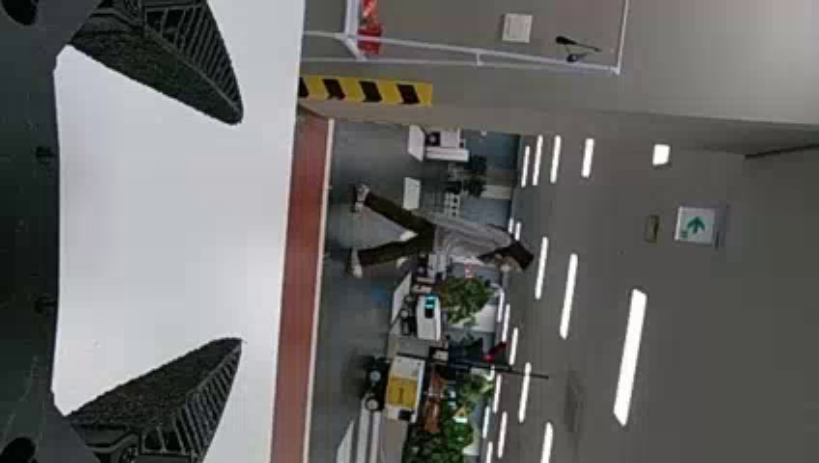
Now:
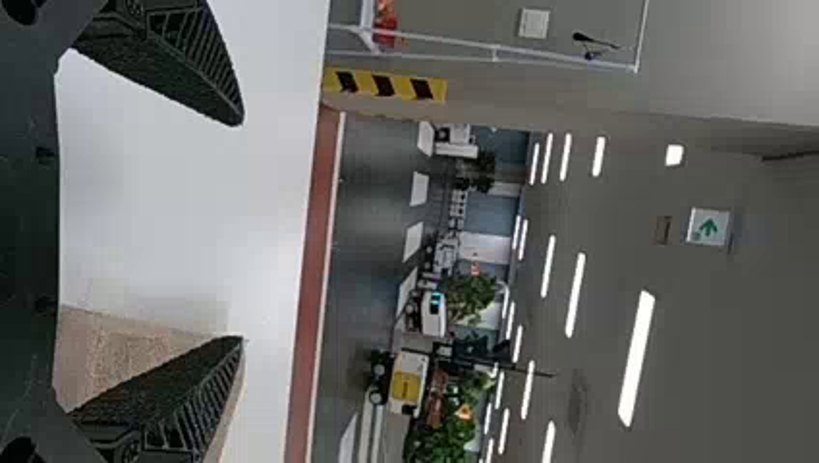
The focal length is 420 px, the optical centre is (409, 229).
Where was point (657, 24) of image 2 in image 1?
[639, 26]
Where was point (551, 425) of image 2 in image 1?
[549, 427]
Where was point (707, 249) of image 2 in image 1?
[696, 247]
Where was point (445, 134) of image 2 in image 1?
[435, 138]
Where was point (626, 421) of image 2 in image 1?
[623, 422]
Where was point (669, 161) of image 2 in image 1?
[656, 160]
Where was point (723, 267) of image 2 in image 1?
[712, 264]
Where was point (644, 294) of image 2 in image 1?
[636, 293]
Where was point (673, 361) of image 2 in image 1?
[666, 359]
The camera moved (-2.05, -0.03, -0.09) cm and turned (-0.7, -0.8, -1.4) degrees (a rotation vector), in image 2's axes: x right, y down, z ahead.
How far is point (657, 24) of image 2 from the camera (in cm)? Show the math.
Match in image 1: (639, 26)
Lens distortion: small
Without the rotation = (639, 26) rotated by (0.7, 0.8, 1.4) degrees = (653, 24)
Parallax in x = 653 − 657 = -4 px, too small to triangulate
Depth ≈ 180.2 cm
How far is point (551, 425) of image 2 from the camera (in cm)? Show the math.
Match in image 1: (549, 427)
Lens distortion: small
Without the rotation = (549, 427) rotated by (0.7, 0.8, 1.4) degrees = (550, 425)
Parallax in x = 550 − 551 = -1 px, too small to triangulate
Depth ≈ 637.2 cm
